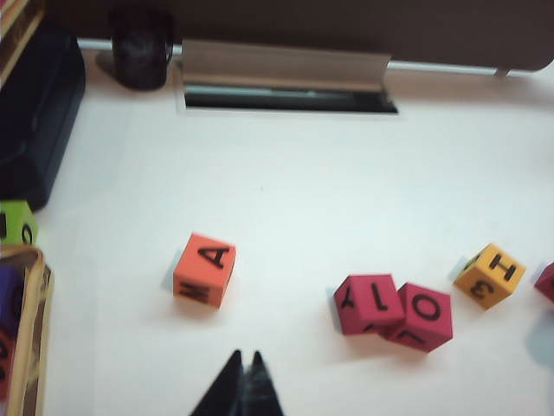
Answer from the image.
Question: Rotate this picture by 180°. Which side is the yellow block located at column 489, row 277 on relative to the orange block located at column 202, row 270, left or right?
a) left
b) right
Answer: a)

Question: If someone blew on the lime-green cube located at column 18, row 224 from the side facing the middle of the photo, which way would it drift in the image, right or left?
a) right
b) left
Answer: b)

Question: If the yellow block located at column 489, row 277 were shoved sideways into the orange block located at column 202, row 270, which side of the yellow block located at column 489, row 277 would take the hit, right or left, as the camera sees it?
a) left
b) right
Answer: a)

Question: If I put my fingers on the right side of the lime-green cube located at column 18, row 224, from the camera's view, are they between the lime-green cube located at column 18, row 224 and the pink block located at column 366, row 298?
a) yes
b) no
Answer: a)

